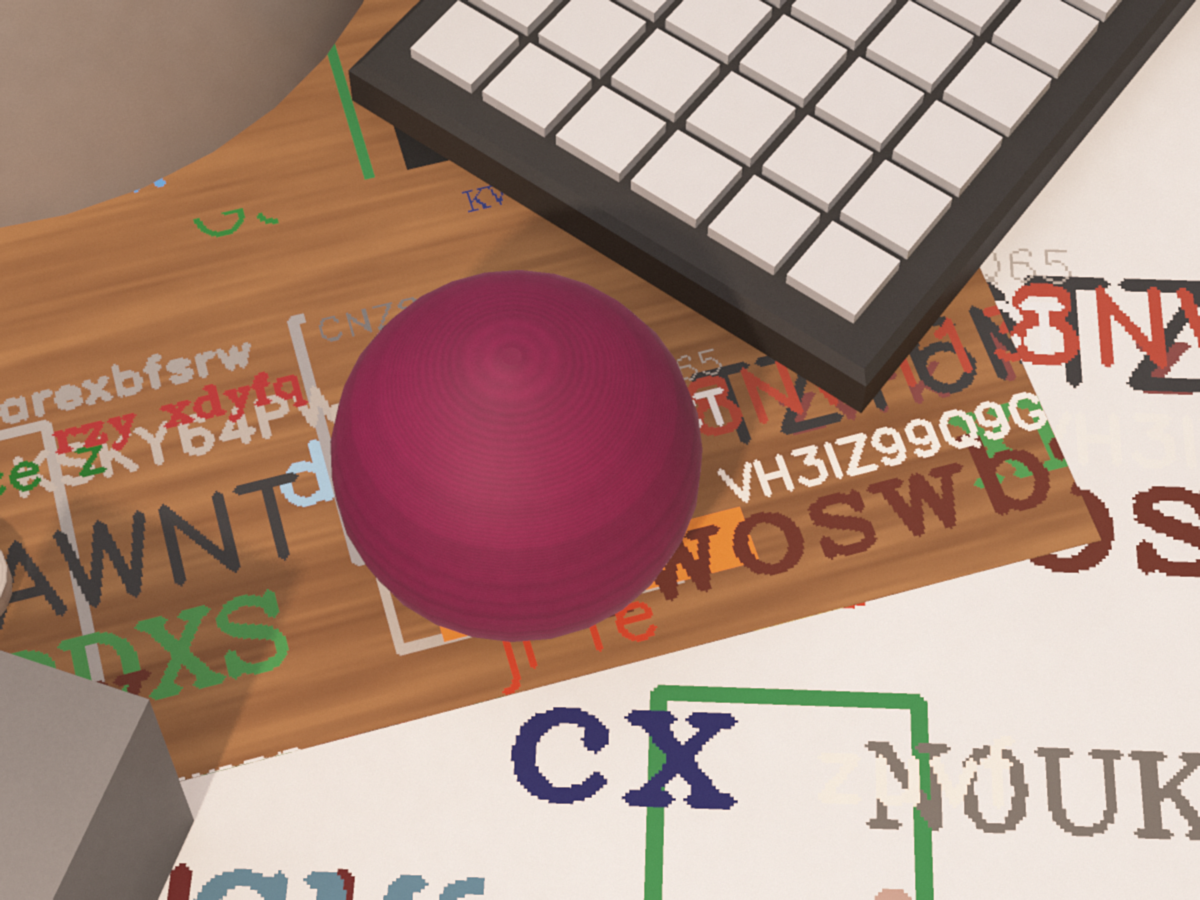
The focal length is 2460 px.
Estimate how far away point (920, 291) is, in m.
0.48
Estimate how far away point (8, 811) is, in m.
0.39
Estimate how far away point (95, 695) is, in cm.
39.9
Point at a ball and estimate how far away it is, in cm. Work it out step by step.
Pixel: (516, 456)
Endpoints: (493, 639), (537, 272)
Size in the image = sqrt((537 - 493)^2 + (639 - 272)^2) = 370 px
True size ≈ 6.5 cm
Distance from the camera = focal length * true size / size in the image = 2460 * 6.5 / 370 = 43.2 cm
